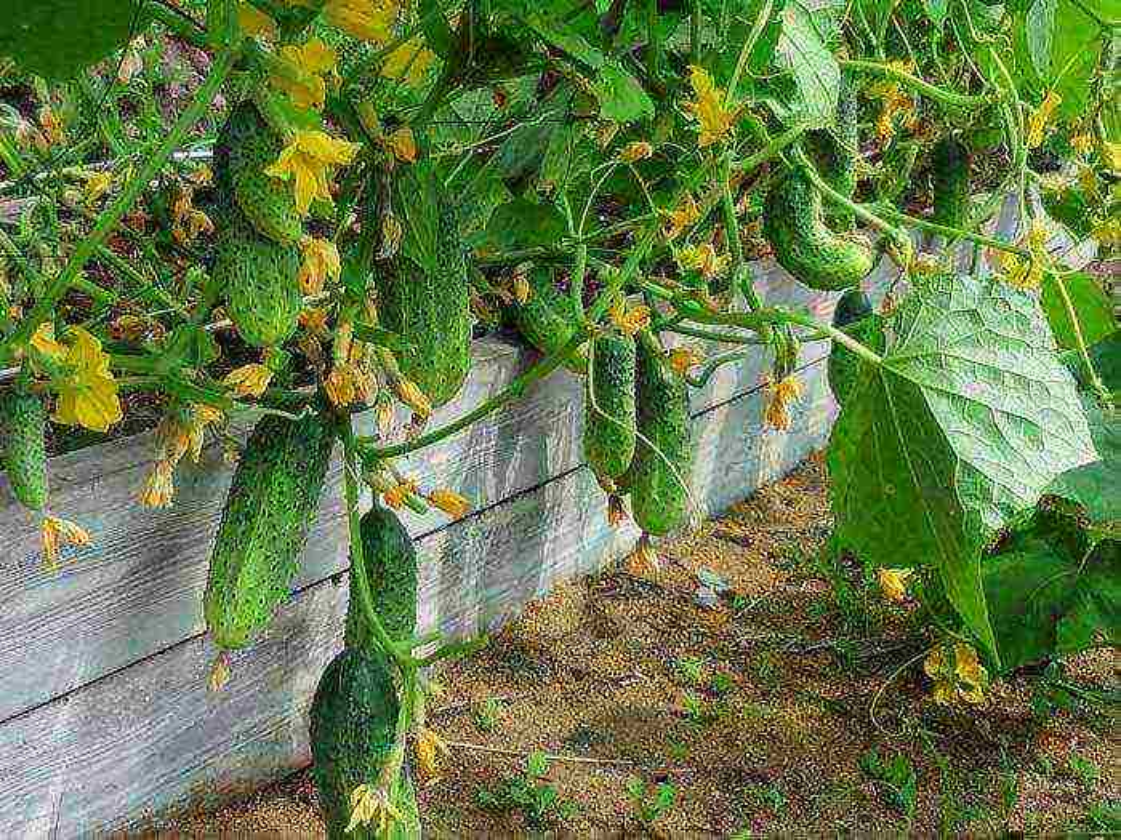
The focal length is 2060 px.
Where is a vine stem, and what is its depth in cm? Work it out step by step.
Position in the image: (481, 408)
Edge pixels: (362, 456), (588, 333)
Size in the image = sqrt((588 - 362)^2 + (456 - 333)^2) = 257 px
Physical size: about 12.1 cm
Distance from the camera = focal length * physical size / size in the image = 2060 * 12.1 / 257 = 97.0 cm
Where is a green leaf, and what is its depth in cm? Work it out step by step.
Position in the image: (953, 434)
Edge pixels: (912, 565), (1001, 287)
Size in the image = sqrt((1001 - 912)^2 + (565 - 287)^2) = 292 px
Physical size: about 13.1 cm
Distance from the camera = focal length * physical size / size in the image = 2060 * 13.1 / 292 = 92.4 cm
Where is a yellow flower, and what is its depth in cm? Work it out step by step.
Position in the image: (87, 386)
Edge pixels: (80, 327), (95, 431)
Size in the image = sqrt((95 - 80)^2 + (431 - 327)^2) = 105 px
Physical size: about 4.1 cm
Distance from the camera = focal length * physical size / size in the image = 2060 * 4.1 / 105 = 80.4 cm
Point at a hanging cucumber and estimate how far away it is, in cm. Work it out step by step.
Position in the image: (428, 285)
Edge pixels: (415, 164), (437, 404)
Size in the image = sqrt((437 - 415)^2 + (404 - 164)^2) = 241 px
Physical size: about 11.1 cm
Distance from the camera = focal length * physical size / size in the image = 2060 * 11.1 / 241 = 94.9 cm
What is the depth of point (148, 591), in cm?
104.7
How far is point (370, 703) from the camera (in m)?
0.976
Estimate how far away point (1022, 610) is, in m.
1.194
